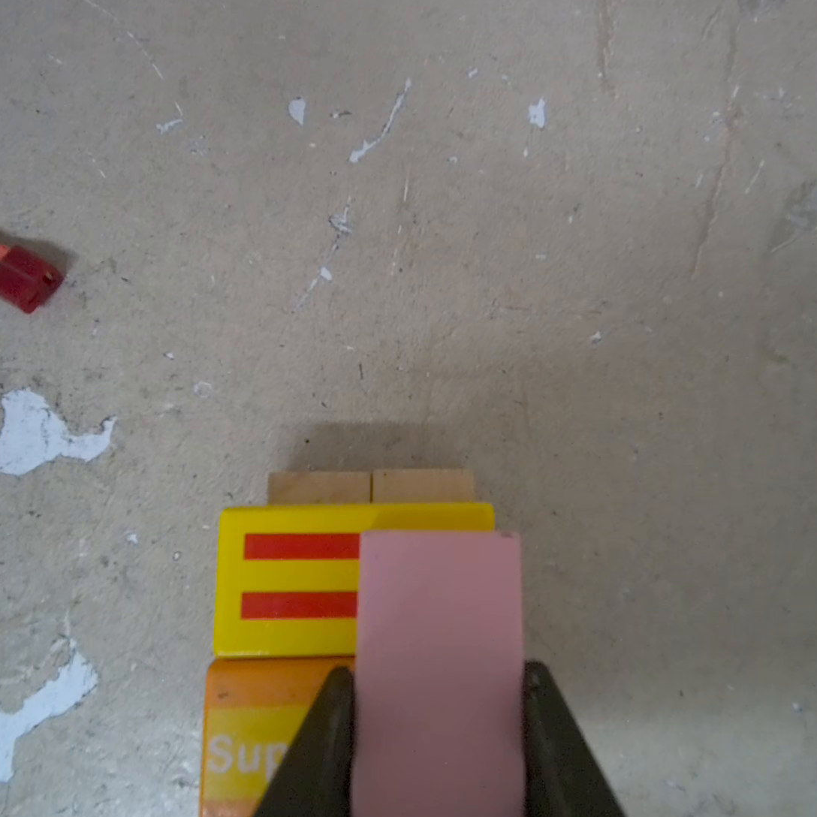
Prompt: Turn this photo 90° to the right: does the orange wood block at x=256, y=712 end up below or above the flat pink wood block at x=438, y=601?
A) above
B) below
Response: A)

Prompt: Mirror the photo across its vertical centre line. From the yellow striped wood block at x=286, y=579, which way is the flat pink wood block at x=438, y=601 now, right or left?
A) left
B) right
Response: A)

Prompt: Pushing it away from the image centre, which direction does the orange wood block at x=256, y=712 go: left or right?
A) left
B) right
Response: A)

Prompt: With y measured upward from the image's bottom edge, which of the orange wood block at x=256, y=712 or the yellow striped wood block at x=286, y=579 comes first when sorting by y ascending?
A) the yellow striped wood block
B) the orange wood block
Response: B)

